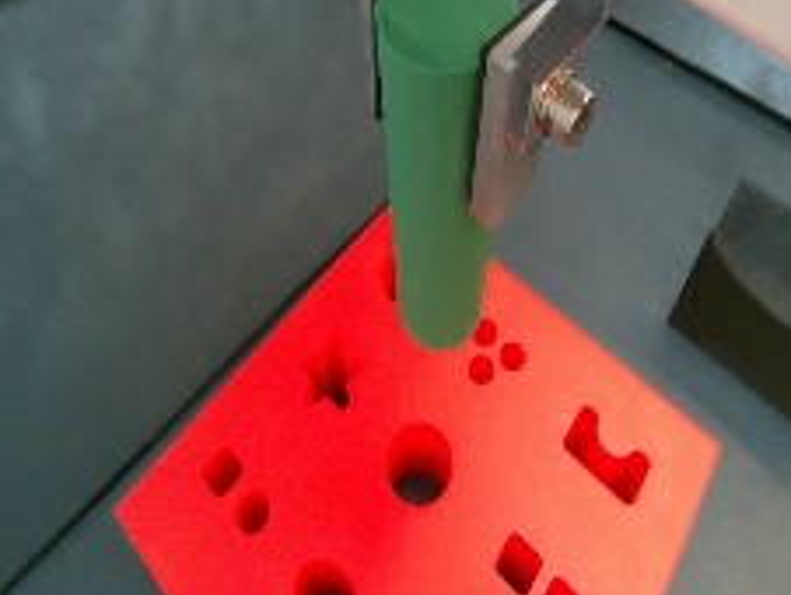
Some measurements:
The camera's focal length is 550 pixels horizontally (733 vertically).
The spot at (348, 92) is 6.0 cm above the table.
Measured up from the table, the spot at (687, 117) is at 0.0 cm.
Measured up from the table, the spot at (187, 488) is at 4.9 cm.
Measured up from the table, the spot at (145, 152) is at 9.1 cm.
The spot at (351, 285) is 4.9 cm above the table.
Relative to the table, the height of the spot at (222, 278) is 3.3 cm.
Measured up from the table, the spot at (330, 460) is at 4.9 cm.
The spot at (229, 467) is 3.5 cm above the table.
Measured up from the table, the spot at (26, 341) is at 6.4 cm.
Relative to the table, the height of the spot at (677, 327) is 0.0 cm.
